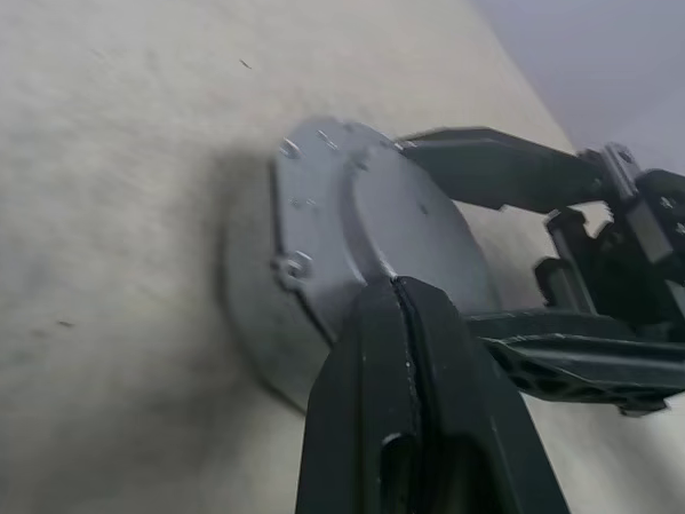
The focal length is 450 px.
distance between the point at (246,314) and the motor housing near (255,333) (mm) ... 6
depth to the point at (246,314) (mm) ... 116
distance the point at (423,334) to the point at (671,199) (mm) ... 120
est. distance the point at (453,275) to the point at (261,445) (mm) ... 69
